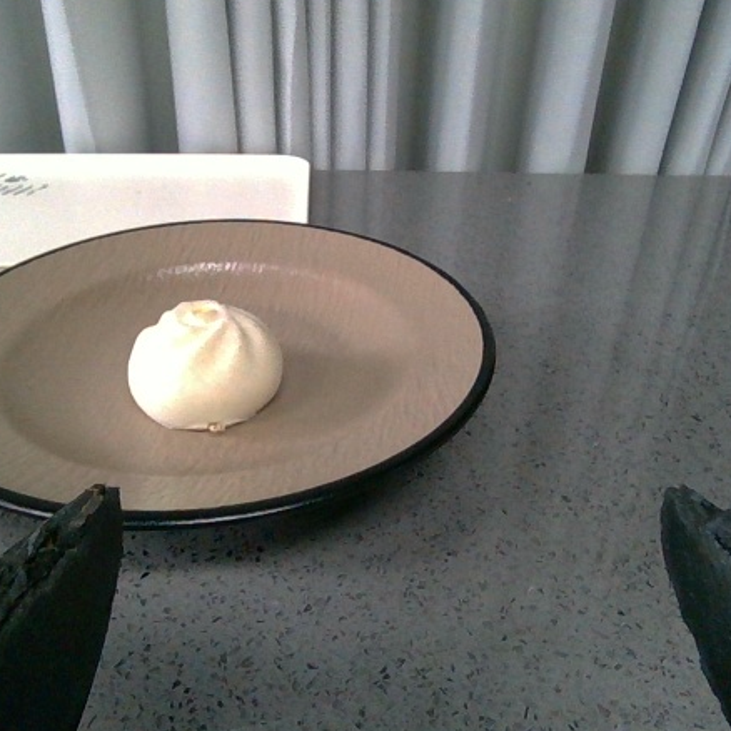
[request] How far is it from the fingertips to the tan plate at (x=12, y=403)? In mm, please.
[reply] 196 mm
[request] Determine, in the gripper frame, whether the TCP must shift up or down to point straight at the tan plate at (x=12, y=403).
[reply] down
